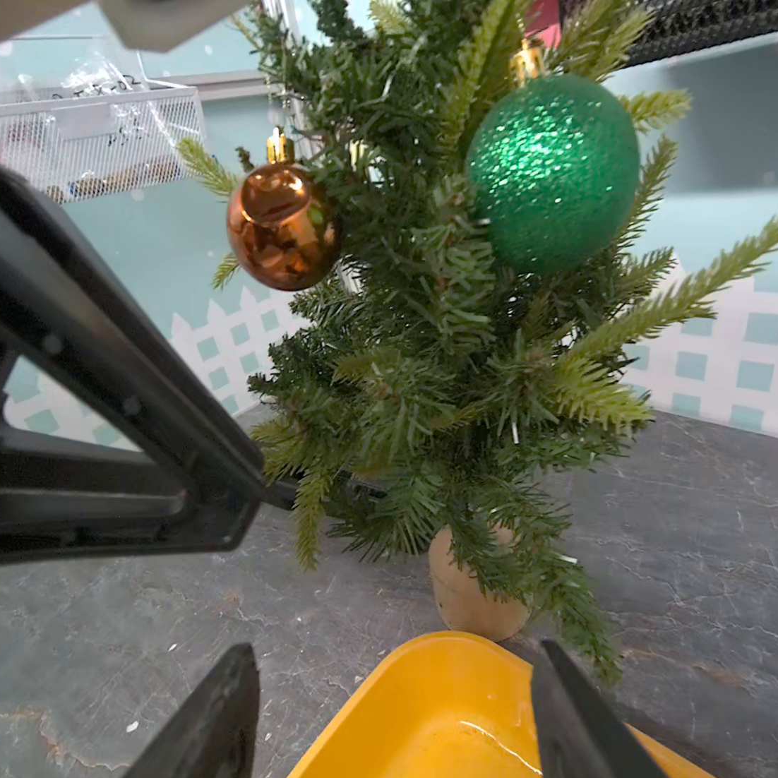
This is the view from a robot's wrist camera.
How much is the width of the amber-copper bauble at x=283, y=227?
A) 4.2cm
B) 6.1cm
A) 4.2cm
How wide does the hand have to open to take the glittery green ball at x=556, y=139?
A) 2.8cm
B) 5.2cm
B) 5.2cm
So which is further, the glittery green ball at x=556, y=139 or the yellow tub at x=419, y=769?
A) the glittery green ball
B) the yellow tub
B) the yellow tub
